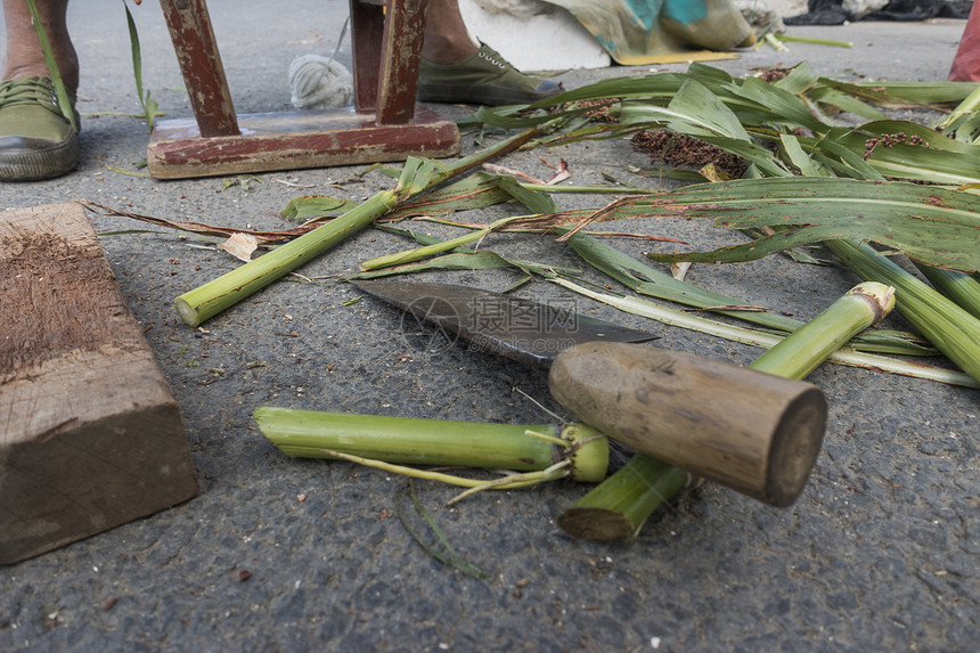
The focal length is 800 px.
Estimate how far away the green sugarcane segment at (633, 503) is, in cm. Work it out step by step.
Edge pixels: (577, 538), (671, 465)
True span ~ 6.4 cm
Apparent span = sqrt((671 - 577)**2 + (538 - 465)**2) = 119 px
Distance = focal length * true span / apparent span = 800 * 6.4 / 119 = 43.0 cm
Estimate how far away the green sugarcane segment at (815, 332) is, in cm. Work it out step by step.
Edge pixels: (772, 375), (889, 286)
True span ~ 10.6 cm
Apparent span = sqrt((889 - 772)**2 + (375 - 286)**2) = 147 px
Distance = focal length * true span / apparent span = 800 * 10.6 / 147 = 57.7 cm
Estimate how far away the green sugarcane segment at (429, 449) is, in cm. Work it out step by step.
Edge pixels: (263, 434), (608, 454)
True span ~ 21.1 cm
Apparent span = sqrt((608 - 263)**2 + (454 - 434)**2) = 346 px
Distance = focal length * true span / apparent span = 800 * 21.1 / 346 = 48.8 cm
